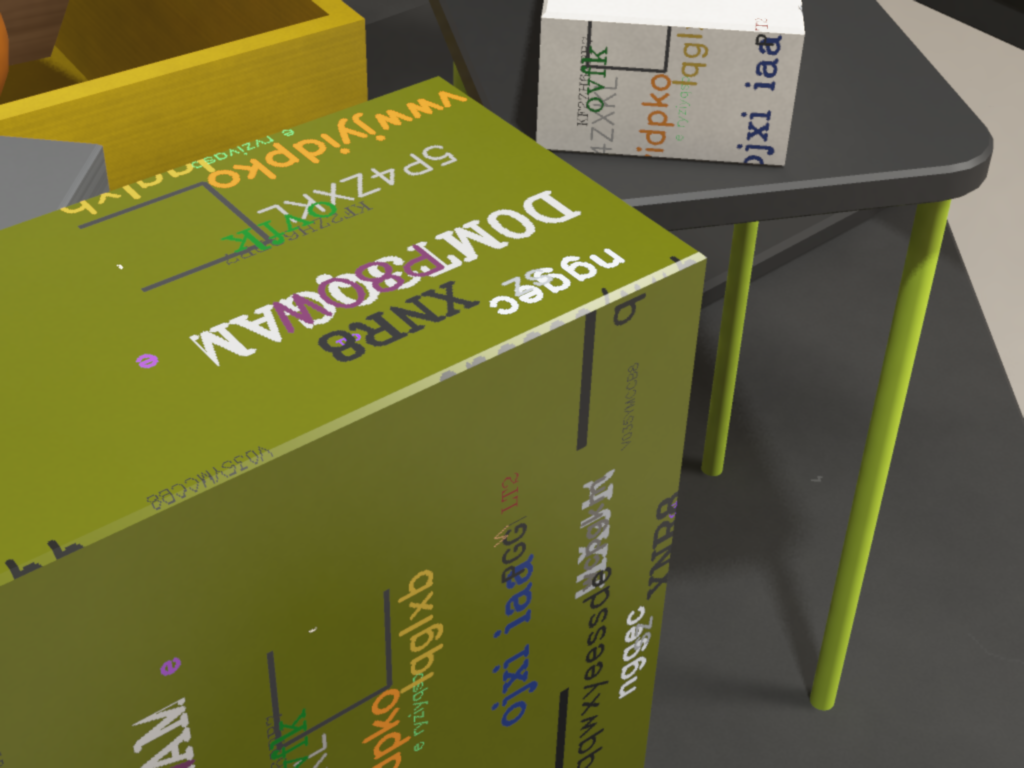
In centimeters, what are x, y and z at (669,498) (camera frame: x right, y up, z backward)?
(2.3, -1.7, -24.1)

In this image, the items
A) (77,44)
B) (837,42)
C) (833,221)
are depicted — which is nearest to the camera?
(837,42)

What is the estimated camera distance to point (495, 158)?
0.758 feet

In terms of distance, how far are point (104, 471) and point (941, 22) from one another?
2039 millimetres

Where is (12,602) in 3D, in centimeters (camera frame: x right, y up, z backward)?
(-5.2, -2.3, -16.9)

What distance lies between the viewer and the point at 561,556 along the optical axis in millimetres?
231

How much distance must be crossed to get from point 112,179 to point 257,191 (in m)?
0.216

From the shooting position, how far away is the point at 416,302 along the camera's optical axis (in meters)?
0.204

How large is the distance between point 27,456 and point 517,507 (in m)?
0.066

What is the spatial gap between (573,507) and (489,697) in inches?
1.32

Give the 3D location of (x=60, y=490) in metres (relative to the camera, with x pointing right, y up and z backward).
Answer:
(-0.049, -0.012, -0.176)

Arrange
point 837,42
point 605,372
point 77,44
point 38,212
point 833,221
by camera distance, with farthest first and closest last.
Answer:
point 77,44 → point 833,221 → point 837,42 → point 38,212 → point 605,372

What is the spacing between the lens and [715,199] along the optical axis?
295 millimetres

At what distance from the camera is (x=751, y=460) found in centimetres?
48.9

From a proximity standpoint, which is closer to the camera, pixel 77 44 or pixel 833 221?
pixel 833 221

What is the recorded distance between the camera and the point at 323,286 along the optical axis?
0.677 feet

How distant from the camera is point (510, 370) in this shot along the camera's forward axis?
20.1 cm

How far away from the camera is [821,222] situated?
1.877ft

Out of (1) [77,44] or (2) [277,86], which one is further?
(1) [77,44]

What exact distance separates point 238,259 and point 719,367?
0.870 ft

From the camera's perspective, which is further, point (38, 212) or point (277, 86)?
point (277, 86)

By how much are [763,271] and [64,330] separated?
0.389 meters

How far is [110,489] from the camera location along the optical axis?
177 millimetres
